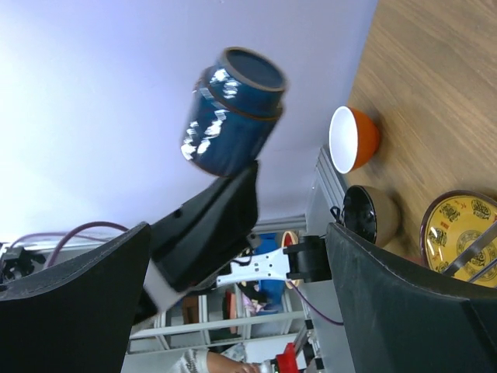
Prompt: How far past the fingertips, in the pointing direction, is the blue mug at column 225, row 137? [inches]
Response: 3.3 inches

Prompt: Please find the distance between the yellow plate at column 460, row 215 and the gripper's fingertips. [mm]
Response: 325 millimeters

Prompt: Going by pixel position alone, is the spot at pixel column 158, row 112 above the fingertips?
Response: yes

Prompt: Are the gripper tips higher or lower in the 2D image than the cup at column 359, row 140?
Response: lower

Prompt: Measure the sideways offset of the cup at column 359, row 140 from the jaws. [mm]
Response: 183 millimeters right

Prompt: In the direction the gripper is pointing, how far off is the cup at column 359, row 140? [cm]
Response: 28.9 centimeters

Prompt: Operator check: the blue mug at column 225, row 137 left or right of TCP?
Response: left

